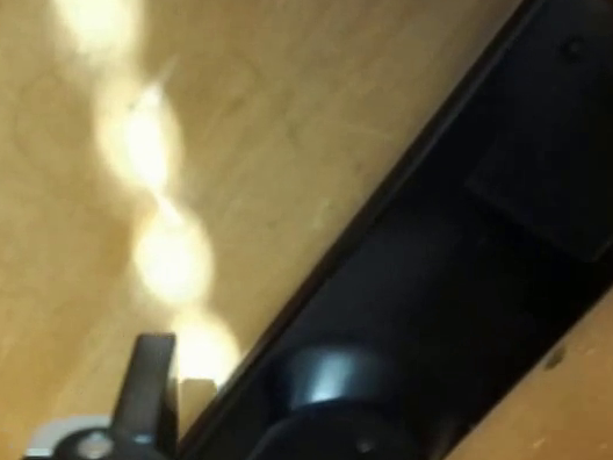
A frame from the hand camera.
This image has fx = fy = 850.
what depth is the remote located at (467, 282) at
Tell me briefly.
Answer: Its depth is about 16.8 centimeters.
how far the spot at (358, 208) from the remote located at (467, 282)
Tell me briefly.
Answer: About 2.6 centimeters apart.
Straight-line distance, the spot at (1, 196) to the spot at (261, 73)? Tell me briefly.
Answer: Just about 5.5 centimeters.
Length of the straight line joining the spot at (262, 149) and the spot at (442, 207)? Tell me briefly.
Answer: Looks like 3.5 centimeters.
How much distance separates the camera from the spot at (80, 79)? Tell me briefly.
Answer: It's 15.2 centimeters away.
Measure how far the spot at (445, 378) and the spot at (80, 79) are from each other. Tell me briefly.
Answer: Just about 9.3 centimeters.
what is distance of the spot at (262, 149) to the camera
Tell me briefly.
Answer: I'd say 16.3 centimeters.
